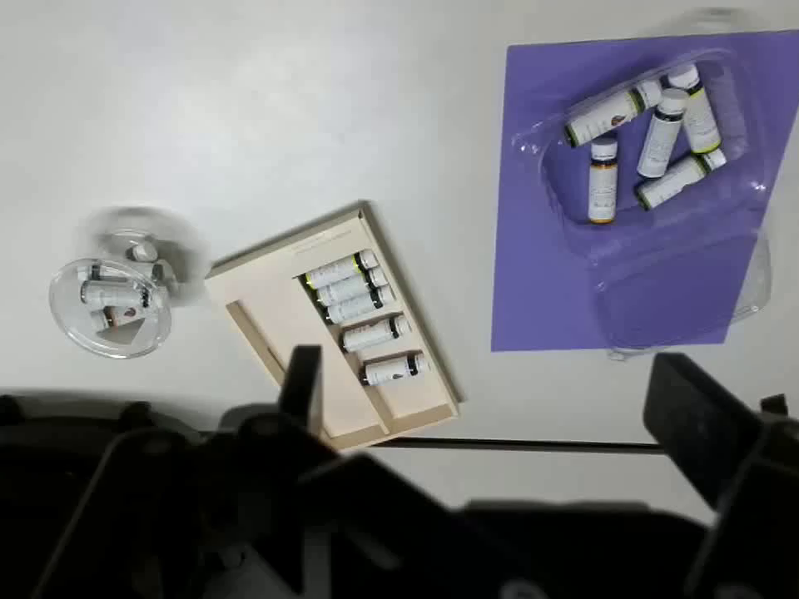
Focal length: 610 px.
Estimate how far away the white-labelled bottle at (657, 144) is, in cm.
53.1
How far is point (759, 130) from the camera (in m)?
0.557
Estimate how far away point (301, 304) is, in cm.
67.1
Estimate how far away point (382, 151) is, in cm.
57.7
